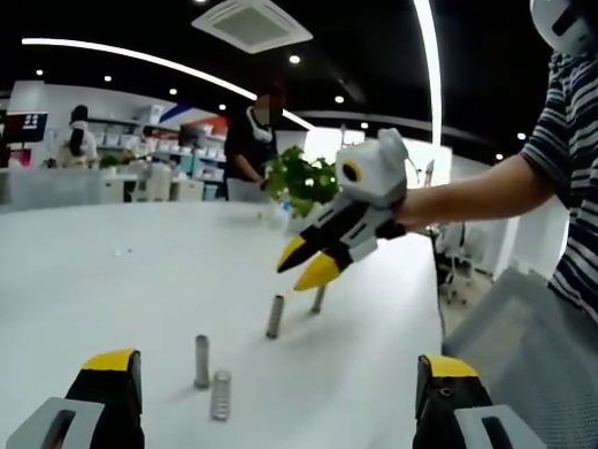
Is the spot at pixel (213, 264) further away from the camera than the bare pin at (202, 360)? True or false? True.
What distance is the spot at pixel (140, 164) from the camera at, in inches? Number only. 93.0
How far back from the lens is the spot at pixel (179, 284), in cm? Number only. 35.3
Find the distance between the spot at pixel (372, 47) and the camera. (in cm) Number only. 244.1
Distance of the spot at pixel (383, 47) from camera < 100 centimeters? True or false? False.
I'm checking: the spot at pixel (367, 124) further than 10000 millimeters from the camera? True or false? False.
